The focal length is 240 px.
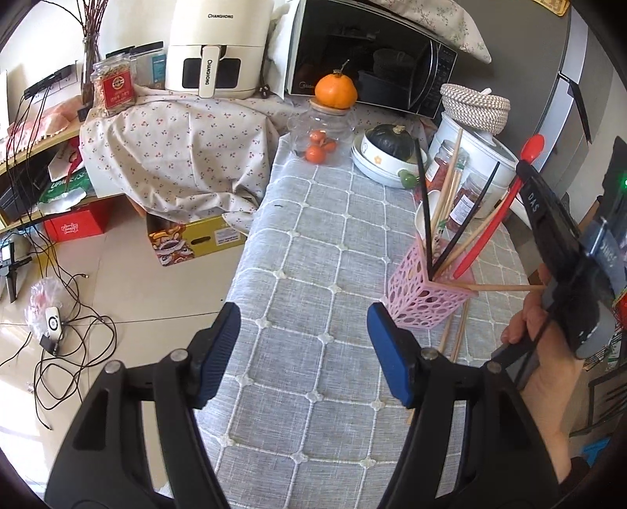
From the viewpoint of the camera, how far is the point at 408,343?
0.081 metres

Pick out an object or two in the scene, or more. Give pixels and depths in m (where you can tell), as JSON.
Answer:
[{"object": "red spoon", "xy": [490, 231]}, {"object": "pink holder", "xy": [423, 298], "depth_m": 0.231}]

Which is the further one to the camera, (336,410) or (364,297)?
(364,297)

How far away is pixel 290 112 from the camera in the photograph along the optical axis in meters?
0.495

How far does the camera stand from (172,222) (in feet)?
1.862

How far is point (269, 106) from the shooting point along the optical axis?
1.580 feet

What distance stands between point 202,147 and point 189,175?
0.079 meters

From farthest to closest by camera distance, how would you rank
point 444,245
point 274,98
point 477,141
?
point 274,98 → point 477,141 → point 444,245

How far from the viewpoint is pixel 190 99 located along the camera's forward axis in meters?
0.417

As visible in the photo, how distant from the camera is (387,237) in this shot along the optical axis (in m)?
0.381

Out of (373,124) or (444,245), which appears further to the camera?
(373,124)

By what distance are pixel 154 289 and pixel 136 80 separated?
56.1cm

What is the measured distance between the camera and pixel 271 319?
26.5 centimetres

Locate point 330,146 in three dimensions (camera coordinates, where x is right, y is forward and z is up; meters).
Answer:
(0.062, 0.509, 0.226)

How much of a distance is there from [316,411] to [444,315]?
0.187m

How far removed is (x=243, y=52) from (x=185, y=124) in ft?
0.671

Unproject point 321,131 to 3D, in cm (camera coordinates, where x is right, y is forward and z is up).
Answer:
(3.8, 44.5, 23.1)

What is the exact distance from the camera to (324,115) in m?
0.416
